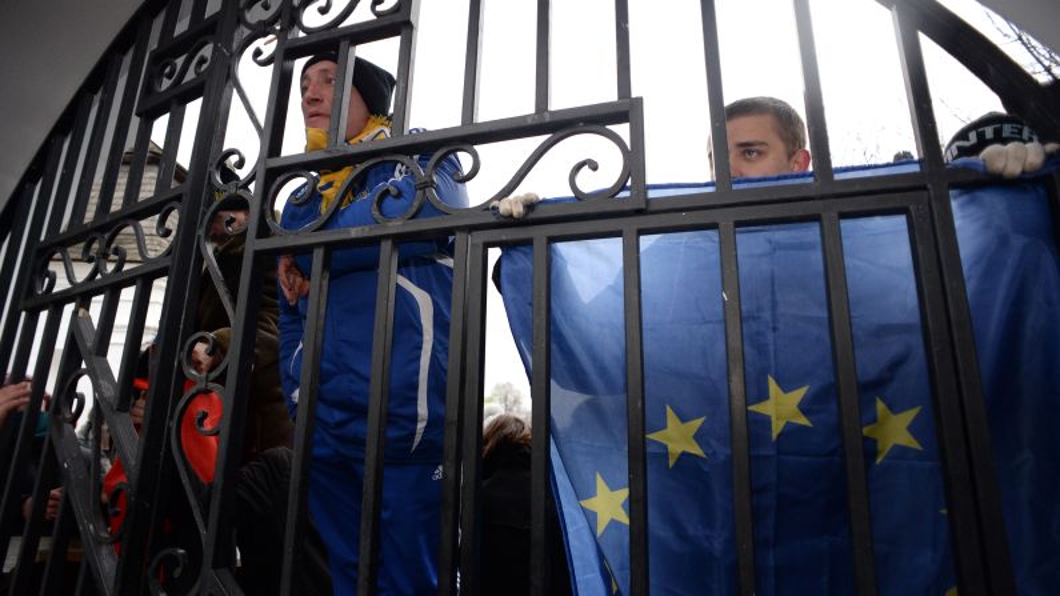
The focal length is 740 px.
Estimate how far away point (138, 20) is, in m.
1.99
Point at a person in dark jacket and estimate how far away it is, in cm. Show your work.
Pixel: (267, 336)
Edge pixels: (222, 168), (267, 448)
Apparent span = sqrt((267 - 222)^2 + (448 - 168)^2) = 284 px
Actual span: about 78.9 cm
Distance from the camera = focal length * actual span / apparent span = 740 * 78.9 / 284 = 205.6 cm
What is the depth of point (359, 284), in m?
1.60
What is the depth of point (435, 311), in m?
1.56
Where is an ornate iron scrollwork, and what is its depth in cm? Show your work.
Pixel: (432, 171)
Edge pixels: (270, 203), (627, 155)
Apparent span = sqrt((627 - 270)^2 + (203 - 155)^2) = 360 px
Actual span: about 64.5 cm
Distance from the camera = focal length * actual span / apparent span = 740 * 64.5 / 360 = 132.6 cm
